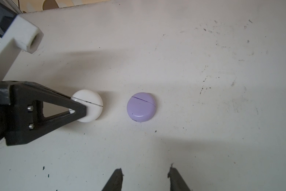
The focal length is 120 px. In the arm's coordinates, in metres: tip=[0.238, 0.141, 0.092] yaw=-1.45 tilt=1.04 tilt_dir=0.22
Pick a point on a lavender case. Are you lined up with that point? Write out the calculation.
Lavender case: pixel (141, 107)
Where the gripper would land if it went straight down: (154, 181)
Gap right in the picture ~ -0.014 m
Gap up in the picture ~ 0.096 m
Picture right, in the arm's axes = (cos(yaw), sin(yaw)) = (cos(-1.45), sin(-1.45)) = (0.121, -0.993)
Picture up, in the arm's axes = (-sin(yaw), cos(yaw)) = (0.993, 0.121)
Move = gap right * picture right + gap up * picture up = -0.014 * (0.121, -0.993) + 0.096 * (0.993, 0.121) = (0.094, 0.026) m
Goal = tip + move = (0.238, 0.141) + (0.094, 0.026) = (0.332, 0.167) m
Length of the move = sqrt(0.094**2 + 0.026**2) = 0.098 m
Lined up (within 0.02 m)? 0.098 >= 0.02, so no
